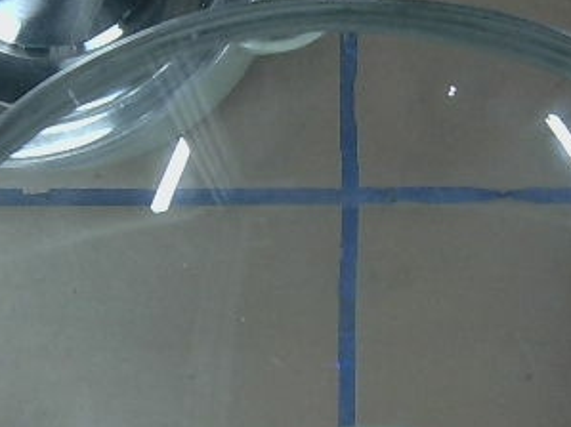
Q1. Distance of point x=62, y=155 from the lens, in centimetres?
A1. approx. 39.1 cm

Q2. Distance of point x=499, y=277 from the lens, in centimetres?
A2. approx. 51.2 cm

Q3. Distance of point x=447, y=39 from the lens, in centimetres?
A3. approx. 20.7 cm

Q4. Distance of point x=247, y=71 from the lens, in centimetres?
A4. approx. 49.8 cm

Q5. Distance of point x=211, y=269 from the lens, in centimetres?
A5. approx. 51.4 cm

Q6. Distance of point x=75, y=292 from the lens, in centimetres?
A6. approx. 51.3 cm

